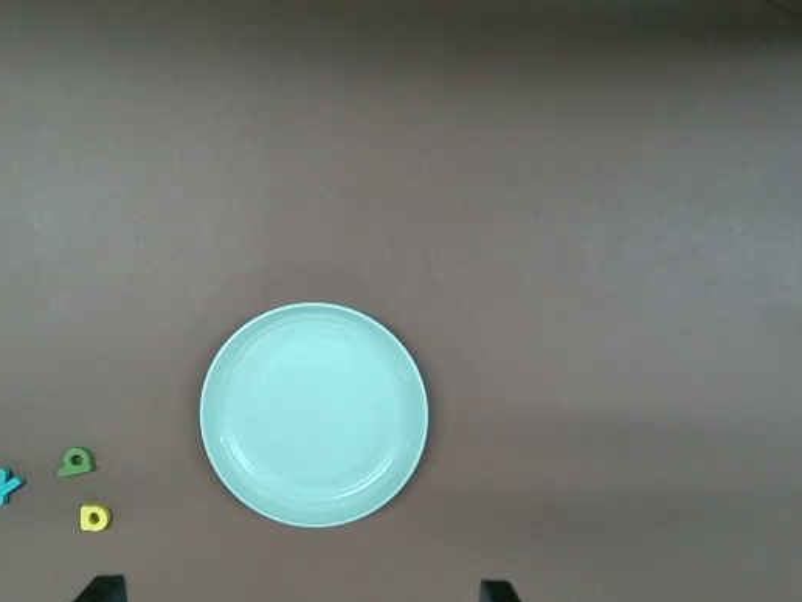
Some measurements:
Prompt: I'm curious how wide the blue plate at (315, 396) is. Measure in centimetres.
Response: 19.7

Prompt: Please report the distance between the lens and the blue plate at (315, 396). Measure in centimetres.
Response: 53.9

